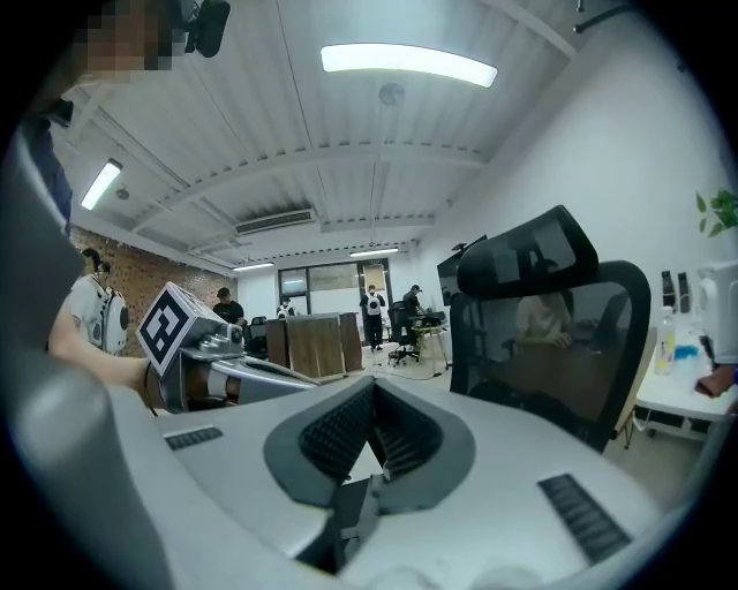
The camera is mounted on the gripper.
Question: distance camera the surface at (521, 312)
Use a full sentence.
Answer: Relative to the camera, the surface at (521, 312) sits at a depth of 0.32 m.

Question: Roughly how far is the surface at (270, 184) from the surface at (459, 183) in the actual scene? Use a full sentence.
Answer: In the real scene, the surface at (270, 184) and the surface at (459, 183) are separated by 2.80 m, point to point.

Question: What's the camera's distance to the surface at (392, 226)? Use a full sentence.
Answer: The depth at the surface at (392, 226) is 3.35 m.

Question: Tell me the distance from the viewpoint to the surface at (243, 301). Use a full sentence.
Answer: The surface at (243, 301) is at a depth of 4.13 m.

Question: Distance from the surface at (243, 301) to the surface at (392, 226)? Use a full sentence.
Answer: Measured in 3D, the distance from the surface at (392, 226) to the surface at (243, 301) is 4.28 m.

